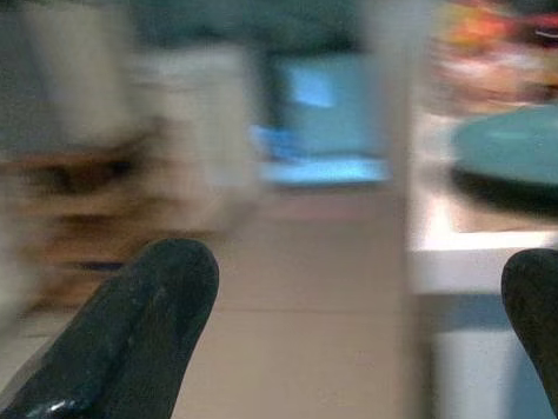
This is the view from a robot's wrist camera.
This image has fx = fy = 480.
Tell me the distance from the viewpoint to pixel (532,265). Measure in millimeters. 91 millimeters
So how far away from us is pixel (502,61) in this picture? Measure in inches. 21.6 inches
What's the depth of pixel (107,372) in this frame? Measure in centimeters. 6.2 centimeters
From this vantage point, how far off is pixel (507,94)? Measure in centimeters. 52.4 centimeters
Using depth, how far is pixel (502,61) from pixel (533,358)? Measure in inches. 21.6 inches
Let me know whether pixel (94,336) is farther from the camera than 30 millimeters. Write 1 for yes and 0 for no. 1
